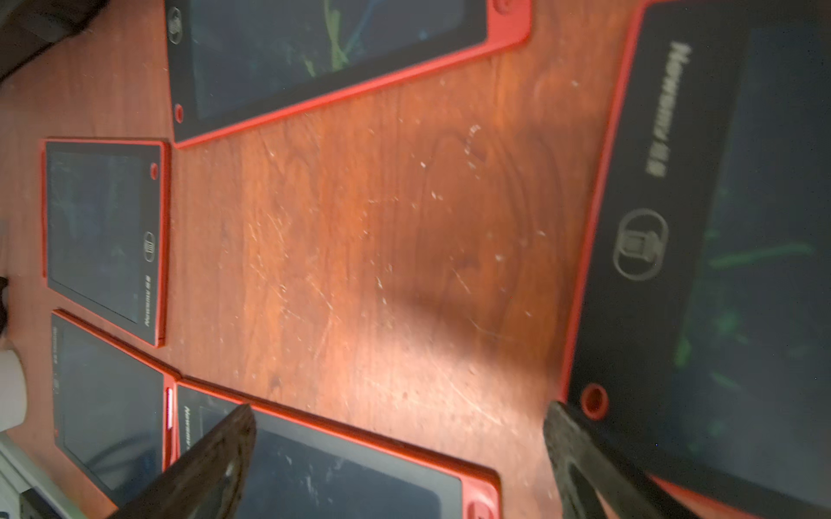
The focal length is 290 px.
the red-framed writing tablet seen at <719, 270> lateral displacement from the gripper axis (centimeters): right by 9
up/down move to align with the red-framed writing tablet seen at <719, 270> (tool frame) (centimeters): up by 5
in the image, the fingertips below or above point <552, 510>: above
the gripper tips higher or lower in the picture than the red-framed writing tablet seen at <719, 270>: lower
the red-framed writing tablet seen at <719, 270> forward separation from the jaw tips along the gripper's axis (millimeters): 14
